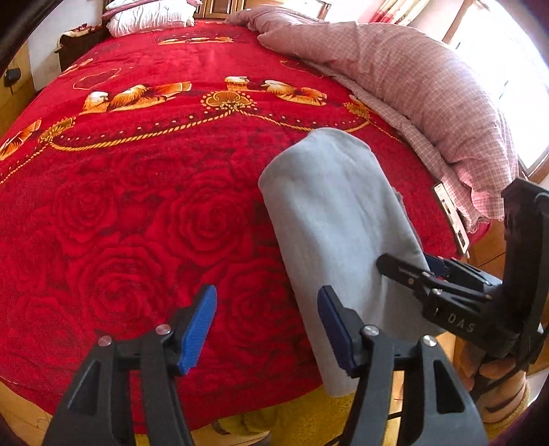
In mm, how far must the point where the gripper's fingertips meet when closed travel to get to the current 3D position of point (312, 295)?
34

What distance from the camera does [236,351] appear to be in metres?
0.132

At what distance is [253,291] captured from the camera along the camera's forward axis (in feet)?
0.505

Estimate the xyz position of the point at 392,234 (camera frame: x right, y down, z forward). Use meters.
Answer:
(0.113, 0.000, 0.164)

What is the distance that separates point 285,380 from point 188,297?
9.6 cm

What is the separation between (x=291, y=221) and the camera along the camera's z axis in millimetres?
148

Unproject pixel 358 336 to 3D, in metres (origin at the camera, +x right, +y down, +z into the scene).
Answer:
(0.037, 0.040, 0.070)

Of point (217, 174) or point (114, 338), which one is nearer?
point (114, 338)

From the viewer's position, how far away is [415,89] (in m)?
0.294

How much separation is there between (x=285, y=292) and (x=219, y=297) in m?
0.051

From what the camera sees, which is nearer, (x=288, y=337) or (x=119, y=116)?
(x=288, y=337)

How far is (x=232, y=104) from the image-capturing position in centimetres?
26.2

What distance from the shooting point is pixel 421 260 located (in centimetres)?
14.5

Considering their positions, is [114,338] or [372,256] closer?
[114,338]

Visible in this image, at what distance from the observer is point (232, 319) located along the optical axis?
14.2cm

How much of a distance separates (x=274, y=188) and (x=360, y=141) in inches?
4.40

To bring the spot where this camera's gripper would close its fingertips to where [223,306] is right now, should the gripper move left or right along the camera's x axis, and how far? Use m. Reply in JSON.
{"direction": "left", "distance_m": 0.030}

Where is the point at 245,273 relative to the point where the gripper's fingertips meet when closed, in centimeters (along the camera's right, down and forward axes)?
(-1.5, -0.5, 2.8)

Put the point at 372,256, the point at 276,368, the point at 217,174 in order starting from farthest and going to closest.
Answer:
the point at 217,174
the point at 372,256
the point at 276,368

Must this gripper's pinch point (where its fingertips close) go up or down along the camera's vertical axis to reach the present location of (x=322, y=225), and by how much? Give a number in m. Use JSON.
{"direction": "up", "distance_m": 0.041}

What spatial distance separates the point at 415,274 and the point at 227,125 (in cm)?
25.5

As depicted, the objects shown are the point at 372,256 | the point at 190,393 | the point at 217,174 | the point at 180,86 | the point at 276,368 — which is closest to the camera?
the point at 190,393

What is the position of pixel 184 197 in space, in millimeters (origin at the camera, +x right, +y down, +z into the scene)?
(-71, -32, 173)

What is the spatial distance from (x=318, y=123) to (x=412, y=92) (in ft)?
0.960

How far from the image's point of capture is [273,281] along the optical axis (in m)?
0.161

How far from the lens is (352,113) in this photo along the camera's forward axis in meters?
0.359

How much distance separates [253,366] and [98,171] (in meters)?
0.233
